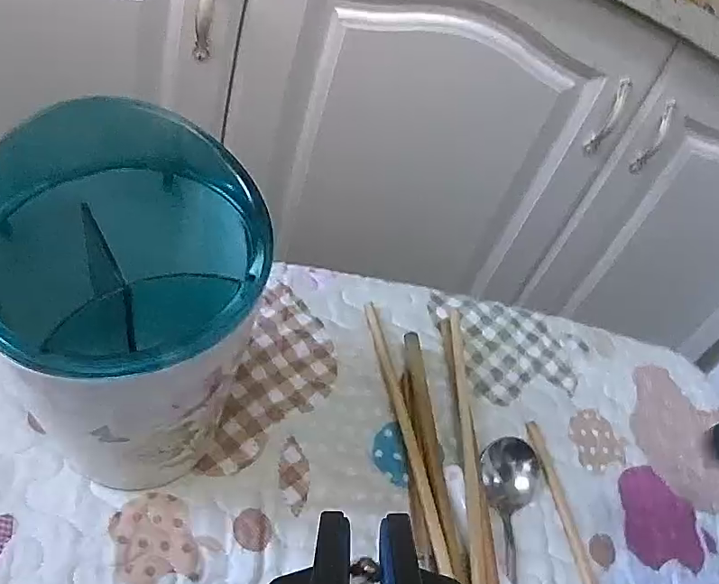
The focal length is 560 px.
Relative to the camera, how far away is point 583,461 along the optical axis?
0.329 meters

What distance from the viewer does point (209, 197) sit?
233 millimetres

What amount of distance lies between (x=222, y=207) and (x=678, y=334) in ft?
3.029

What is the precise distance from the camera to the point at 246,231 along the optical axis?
21.9 centimetres

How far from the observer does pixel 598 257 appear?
763 mm

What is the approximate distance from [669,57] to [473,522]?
0.560 meters

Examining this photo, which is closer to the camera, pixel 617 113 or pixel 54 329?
pixel 54 329

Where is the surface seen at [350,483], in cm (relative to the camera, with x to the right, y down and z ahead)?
(-0.5, 9.9, 27.8)

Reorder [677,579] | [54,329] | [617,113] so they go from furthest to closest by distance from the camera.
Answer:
[617,113] → [677,579] → [54,329]

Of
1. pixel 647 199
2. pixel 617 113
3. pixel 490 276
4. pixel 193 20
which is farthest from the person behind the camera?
pixel 490 276

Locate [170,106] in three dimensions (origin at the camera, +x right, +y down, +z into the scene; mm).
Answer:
(-207, -215, 579)

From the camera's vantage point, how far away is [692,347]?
3.011 ft

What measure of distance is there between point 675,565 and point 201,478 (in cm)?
30.1

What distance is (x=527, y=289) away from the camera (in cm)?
81.3

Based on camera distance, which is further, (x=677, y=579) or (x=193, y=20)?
(x=193, y=20)

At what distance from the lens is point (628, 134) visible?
61.0 centimetres

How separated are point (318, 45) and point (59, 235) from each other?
0.406 m

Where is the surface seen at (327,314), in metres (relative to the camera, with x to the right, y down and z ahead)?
(-0.021, 0.014, 0.356)

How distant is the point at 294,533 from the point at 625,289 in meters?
0.730

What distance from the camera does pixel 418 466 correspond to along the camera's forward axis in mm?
281

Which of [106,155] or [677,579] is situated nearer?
[106,155]

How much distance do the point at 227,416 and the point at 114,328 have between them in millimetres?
101

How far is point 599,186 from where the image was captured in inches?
26.36
